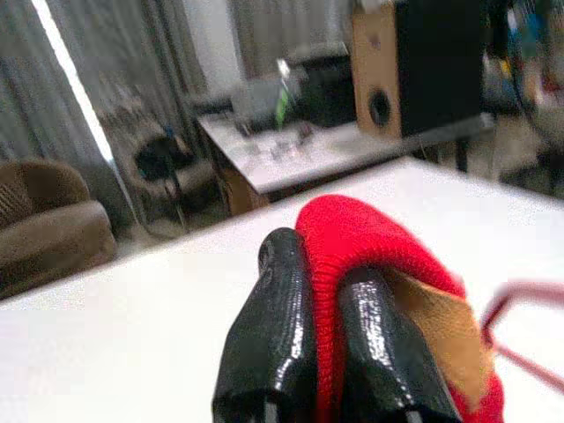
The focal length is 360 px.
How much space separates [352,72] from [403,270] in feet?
3.561

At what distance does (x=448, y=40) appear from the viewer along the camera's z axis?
84.8cm

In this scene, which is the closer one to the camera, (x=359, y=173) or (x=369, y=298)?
(x=369, y=298)

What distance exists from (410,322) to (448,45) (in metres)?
0.971

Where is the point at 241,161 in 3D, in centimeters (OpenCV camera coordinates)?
(-12.5, -14.9, 105.2)

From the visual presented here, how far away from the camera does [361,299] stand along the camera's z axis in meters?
0.065

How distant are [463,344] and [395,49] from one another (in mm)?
886

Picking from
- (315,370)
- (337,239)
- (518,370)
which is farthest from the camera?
(518,370)

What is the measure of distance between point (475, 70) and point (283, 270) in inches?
40.17

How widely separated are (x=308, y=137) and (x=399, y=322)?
1.107m

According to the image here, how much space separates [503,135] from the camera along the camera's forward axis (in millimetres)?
1006

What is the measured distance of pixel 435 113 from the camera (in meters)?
0.916

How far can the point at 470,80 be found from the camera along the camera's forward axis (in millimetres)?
898

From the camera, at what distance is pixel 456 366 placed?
87mm

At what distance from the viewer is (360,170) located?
896 mm

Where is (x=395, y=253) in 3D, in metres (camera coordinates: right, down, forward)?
(0.025, 0.009, 0.079)

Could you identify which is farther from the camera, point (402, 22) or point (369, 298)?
point (402, 22)

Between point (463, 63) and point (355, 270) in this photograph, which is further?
point (463, 63)

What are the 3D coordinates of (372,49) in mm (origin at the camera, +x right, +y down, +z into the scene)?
(231, -425, 928)

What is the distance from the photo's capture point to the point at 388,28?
2.767ft

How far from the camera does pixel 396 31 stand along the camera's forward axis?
2.692ft

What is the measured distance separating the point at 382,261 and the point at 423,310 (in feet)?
0.060

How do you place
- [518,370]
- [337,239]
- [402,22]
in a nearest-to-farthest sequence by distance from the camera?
[337,239]
[518,370]
[402,22]
